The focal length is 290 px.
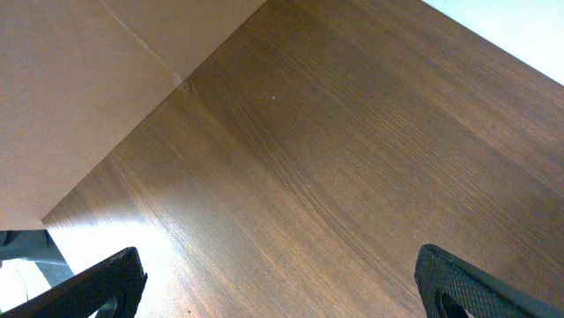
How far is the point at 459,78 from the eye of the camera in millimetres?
480

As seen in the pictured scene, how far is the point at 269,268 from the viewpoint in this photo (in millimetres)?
460

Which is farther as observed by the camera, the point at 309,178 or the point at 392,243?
the point at 309,178

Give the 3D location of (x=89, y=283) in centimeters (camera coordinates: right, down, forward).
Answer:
(-4.8, 3.1, 7.1)

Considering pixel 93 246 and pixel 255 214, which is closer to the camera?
pixel 255 214

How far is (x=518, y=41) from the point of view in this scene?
0.451 meters

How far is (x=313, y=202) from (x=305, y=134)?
11.9cm

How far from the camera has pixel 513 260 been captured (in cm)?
40.4

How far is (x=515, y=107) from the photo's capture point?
45.3cm

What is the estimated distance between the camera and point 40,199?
52.0cm

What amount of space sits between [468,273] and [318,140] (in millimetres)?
430

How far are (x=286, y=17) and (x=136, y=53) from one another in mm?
292

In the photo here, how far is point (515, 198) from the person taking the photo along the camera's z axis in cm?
42.2

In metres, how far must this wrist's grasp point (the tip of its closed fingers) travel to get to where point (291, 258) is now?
0.383

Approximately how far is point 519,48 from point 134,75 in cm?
63.6

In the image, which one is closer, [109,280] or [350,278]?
[109,280]

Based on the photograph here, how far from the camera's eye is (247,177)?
50.3 centimetres

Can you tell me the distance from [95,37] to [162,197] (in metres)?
0.274

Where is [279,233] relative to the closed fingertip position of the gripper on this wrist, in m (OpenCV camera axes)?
(-0.004, 0.087, 0.374)

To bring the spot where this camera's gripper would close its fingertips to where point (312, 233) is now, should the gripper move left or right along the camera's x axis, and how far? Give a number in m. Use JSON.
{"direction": "right", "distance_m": 0.049}

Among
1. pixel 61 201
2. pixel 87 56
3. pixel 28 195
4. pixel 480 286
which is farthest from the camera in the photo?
pixel 61 201

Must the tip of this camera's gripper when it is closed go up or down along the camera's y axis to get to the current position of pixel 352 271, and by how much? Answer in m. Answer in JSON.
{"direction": "down", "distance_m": 0.138}

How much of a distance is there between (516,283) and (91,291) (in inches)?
20.35

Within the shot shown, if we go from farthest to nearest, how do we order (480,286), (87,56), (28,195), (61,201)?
(61,201), (28,195), (87,56), (480,286)

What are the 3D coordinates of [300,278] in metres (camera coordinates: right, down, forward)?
(0.028, 0.186, 0.448)

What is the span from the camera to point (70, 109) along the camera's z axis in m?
0.442

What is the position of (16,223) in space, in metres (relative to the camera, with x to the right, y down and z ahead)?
(-0.490, 0.118, 0.521)
